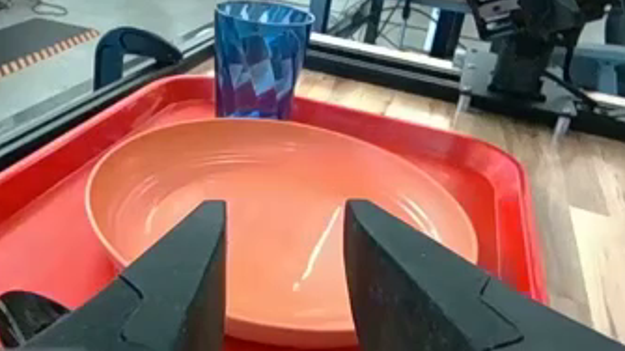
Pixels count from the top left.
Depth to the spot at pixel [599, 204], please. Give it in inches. 21.8 in
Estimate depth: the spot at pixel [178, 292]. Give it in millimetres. 70 mm
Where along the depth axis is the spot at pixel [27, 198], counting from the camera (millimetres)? 401 mm
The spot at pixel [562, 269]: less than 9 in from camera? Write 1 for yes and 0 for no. 0
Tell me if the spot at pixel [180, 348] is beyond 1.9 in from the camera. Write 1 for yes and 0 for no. 1
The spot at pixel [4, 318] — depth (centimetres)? 27.2 cm
